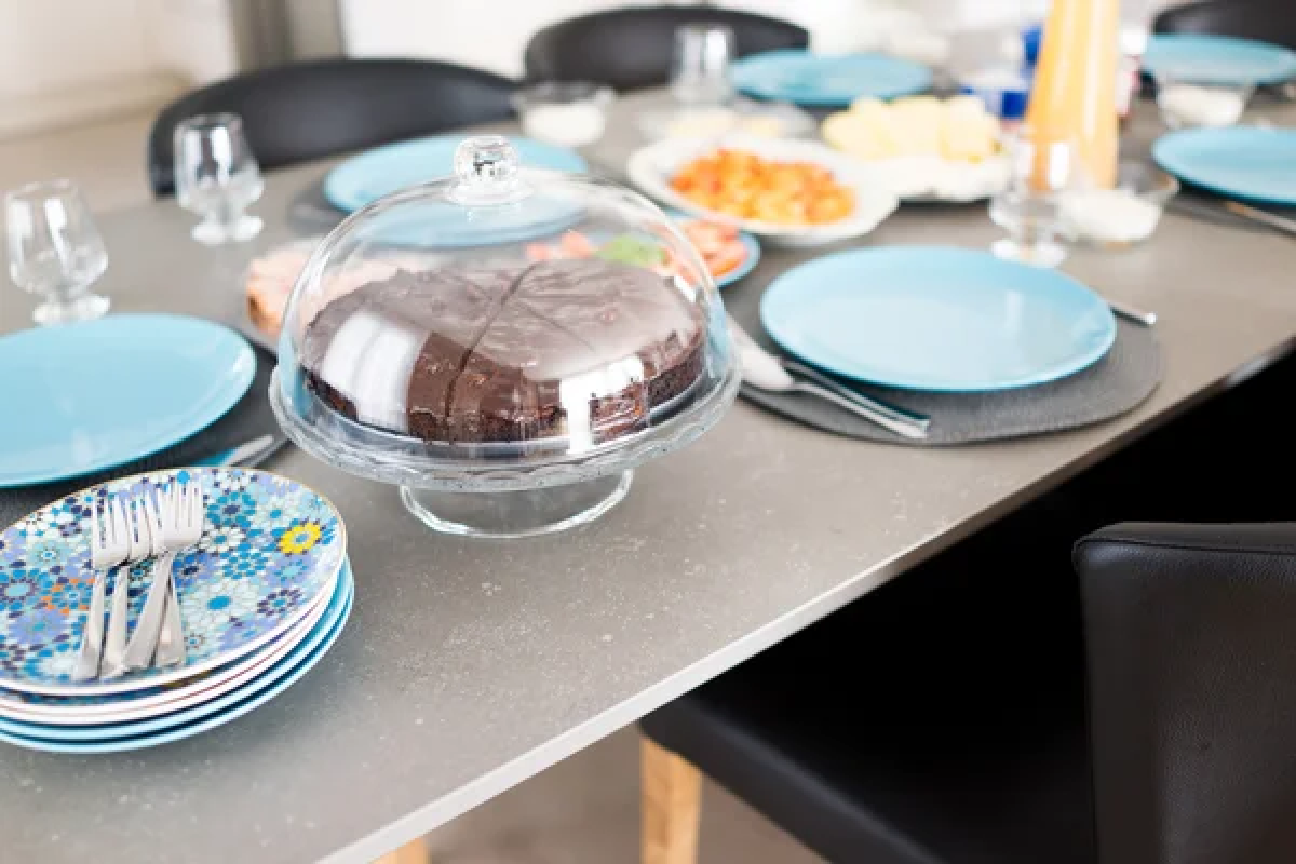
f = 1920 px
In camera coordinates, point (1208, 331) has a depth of 5 ft.
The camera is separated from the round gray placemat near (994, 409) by 5 ft.
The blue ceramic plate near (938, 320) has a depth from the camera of 5 ft.
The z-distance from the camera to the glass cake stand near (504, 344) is 4 ft.
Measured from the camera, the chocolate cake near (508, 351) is 4 ft away.
